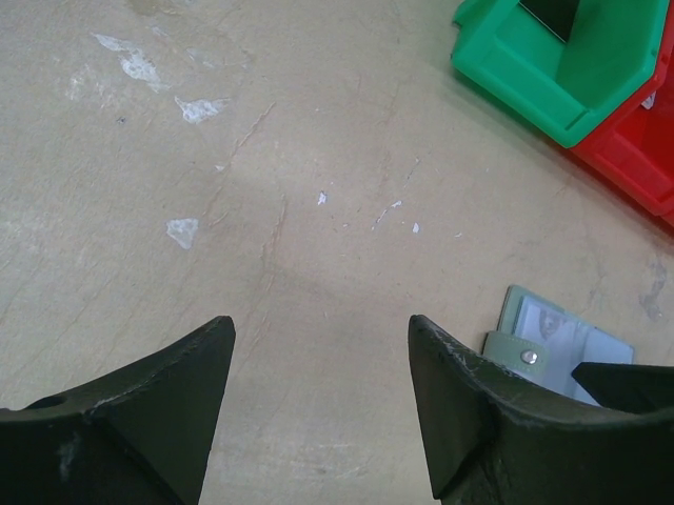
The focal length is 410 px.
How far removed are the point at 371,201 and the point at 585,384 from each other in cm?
18.3

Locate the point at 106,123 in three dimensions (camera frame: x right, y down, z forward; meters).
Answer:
(-0.124, -0.070, 0.213)

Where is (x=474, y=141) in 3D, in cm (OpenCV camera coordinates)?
(10.1, -8.7, 31.1)

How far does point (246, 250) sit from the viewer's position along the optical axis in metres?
0.239

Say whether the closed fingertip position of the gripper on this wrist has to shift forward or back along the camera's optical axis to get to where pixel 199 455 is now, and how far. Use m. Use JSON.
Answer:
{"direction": "back", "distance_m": 0.038}

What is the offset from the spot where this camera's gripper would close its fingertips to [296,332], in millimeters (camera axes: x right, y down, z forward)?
(-20, 22, 100)

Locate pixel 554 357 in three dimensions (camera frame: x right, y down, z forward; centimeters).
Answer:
(16.8, 8.0, 32.1)

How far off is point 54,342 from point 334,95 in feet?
0.695

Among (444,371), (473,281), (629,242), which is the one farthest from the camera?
(629,242)

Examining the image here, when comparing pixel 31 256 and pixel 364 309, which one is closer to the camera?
pixel 31 256

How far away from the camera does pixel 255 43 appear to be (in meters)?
0.247

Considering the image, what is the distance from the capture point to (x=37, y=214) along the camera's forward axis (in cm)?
19.9

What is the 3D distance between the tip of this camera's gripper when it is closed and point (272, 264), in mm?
104

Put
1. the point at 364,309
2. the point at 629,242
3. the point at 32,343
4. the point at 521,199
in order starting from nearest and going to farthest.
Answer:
the point at 32,343
the point at 364,309
the point at 521,199
the point at 629,242

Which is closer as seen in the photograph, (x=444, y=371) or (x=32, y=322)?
(x=444, y=371)

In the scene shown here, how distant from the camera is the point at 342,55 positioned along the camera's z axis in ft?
0.887

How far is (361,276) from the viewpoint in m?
0.267

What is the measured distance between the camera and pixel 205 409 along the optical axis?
116 millimetres

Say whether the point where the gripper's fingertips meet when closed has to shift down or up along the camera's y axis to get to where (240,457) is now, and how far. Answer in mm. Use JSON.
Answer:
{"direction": "down", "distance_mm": 90}

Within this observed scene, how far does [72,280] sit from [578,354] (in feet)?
1.177

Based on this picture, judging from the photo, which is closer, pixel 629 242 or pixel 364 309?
pixel 364 309

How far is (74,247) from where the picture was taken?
0.671 feet

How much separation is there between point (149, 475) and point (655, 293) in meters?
0.460

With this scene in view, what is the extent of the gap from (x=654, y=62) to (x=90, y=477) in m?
0.368

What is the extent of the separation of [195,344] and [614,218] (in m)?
0.394

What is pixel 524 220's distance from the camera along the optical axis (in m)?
0.327

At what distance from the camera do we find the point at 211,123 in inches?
9.23
